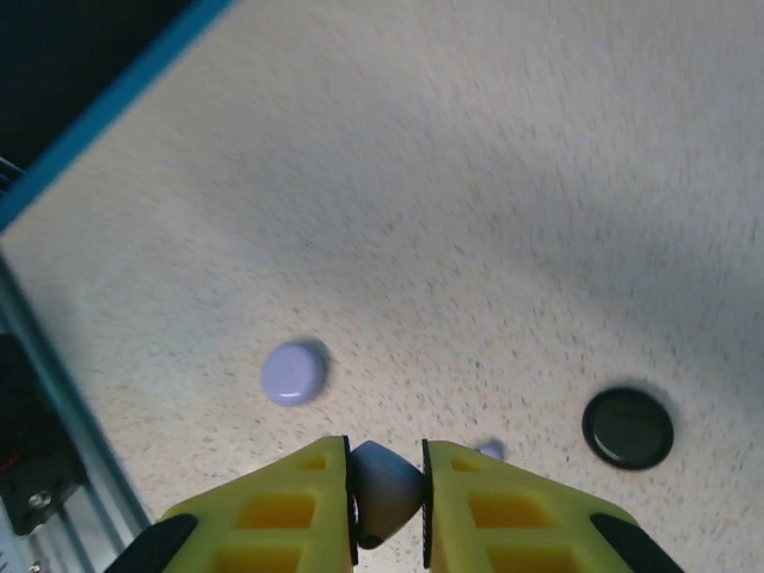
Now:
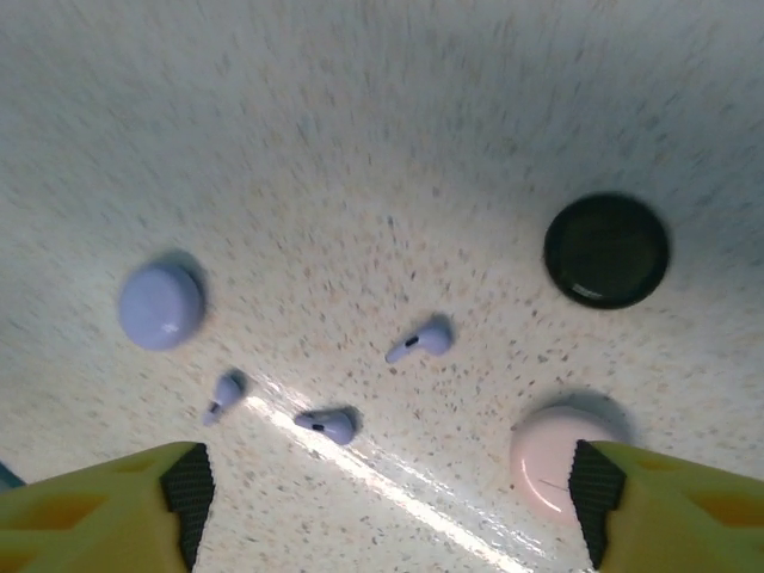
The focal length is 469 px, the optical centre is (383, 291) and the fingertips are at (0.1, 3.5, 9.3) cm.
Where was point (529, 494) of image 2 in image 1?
out of view
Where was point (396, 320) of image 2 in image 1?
[464, 435]
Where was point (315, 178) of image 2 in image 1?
[432, 319]
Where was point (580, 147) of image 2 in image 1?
[622, 352]
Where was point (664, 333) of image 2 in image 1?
[661, 501]
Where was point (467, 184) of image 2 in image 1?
[538, 355]
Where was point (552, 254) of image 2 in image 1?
[588, 420]
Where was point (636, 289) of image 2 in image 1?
[645, 460]
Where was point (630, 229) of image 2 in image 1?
[647, 417]
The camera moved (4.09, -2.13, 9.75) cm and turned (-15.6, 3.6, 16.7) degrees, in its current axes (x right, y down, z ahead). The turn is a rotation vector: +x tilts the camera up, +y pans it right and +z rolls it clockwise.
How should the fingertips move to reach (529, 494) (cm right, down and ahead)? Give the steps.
In image 1: out of view, so can't triangulate
Depth: about 19.6 cm
Right of the camera = (x - centre x) * depth / focal length = (529 - 383) * 19.6 / 469 = 6.1 cm
Down from the camera = (y - centre y) * depth / focal length = (494 - 291) * 19.6 / 469 = 8.5 cm
From the fingertips = (right, down, depth) - fingertips = (6.1, 8.5, 19.6) - (0.1, 3.5, 9.3) = (6.0, 5.0, 10.3) cm
Would the fingertips close on that exact spot? no
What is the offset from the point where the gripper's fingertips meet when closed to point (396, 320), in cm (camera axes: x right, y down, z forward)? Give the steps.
In image 1: (464, 435)
Lens distortion: small
Without the rotation = (464, 435) rotated by (15.6, -3.6, -16.7) degrees = (450, 281)
Parallax in x = 450 - 396 = 54 px
Pixels from centre = 450 - 383 = 67 px
Depth = (focal length * move right - pixels from centre * move ahead) / parallax = (469 * 4.09 - 67 * 9.75) / 54 = (1918.21 - 653.25) / 54 = 1264.96 / 54 = 23.4 cm
Right of the camera = (x - centre x) * depth / focal length = (396 - 383) * 23.4 / 469 = 0.6 cm
Down from the camera = (y - centre y) * depth / focal length = (320 - 291) * 23.4 / 469 = 1.4 cm
From the fingertips = (right, down, depth) - fingertips = (0.6, 1.4, 23.4) - (0.1, 3.5, 9.3) = (0.5, -2.1, 14.1) cm
Would the fingertips close on that exact spot? no
